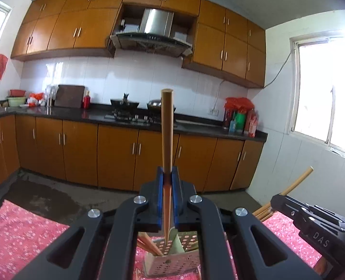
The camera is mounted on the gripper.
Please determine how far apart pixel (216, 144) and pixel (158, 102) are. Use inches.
29.4
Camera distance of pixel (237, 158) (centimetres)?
162.8
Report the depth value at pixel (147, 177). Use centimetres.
145.4
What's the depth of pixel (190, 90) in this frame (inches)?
74.1
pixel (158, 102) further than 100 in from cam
No
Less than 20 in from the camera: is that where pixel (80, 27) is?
No
